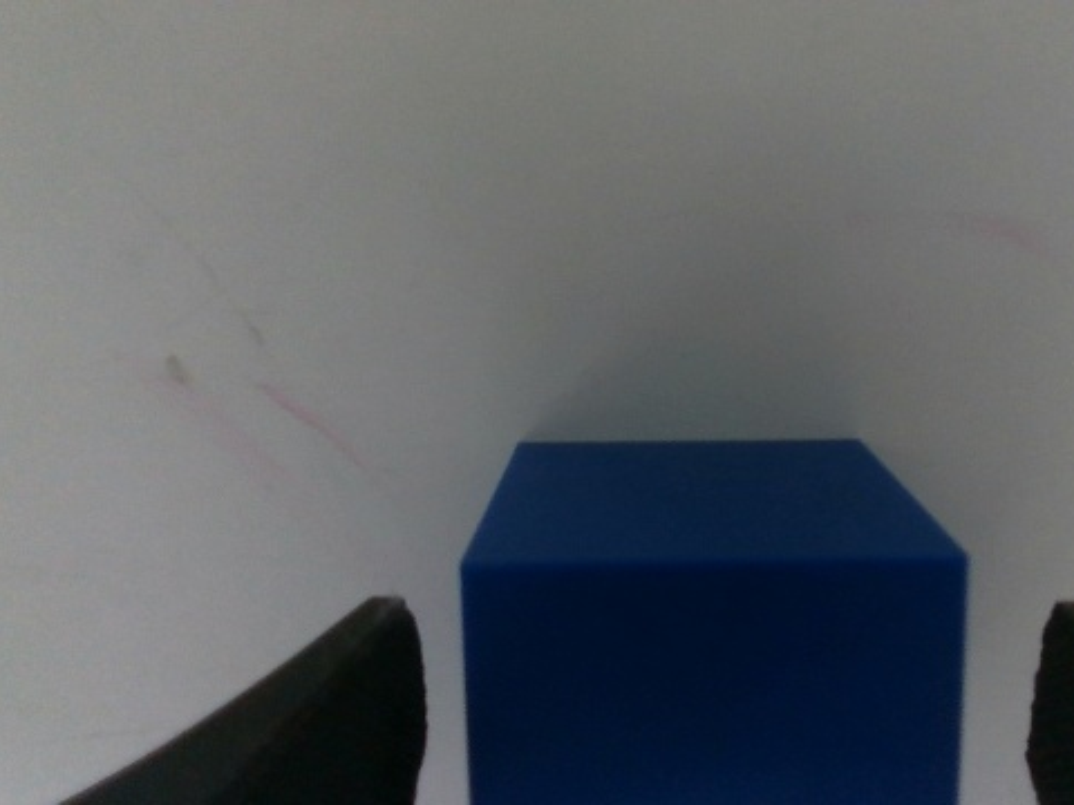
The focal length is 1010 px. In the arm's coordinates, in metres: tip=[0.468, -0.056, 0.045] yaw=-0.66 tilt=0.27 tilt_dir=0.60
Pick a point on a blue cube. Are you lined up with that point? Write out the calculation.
Blue cube: pixel (712, 616)
Where the gripper would land: (725, 680)
Gap right in the picture ≈ -0.003 m
Gap up in the picture ≈ 0.013 m
Picture right, in the arm's axes = (cos(yaw), sin(yaw)) = (cos(-0.66), sin(-0.66)) = (0.790, -0.613)
Picture up, in the arm's axes = (-sin(yaw), cos(yaw)) = (0.613, 0.790)
Move = gap right × picture right + gap up × picture up = -0.003 × (0.790, -0.613) + 0.013 × (0.613, 0.790) = (0.006, 0.012) m
New position = tip + move = (0.468, -0.056) + (0.006, 0.012) = (0.474, -0.044) m
Length of the move = √(0.006² + 0.012²) = 0.013 m
Lined up (within 0.02 m)? 0.013 < 0.02, so yes
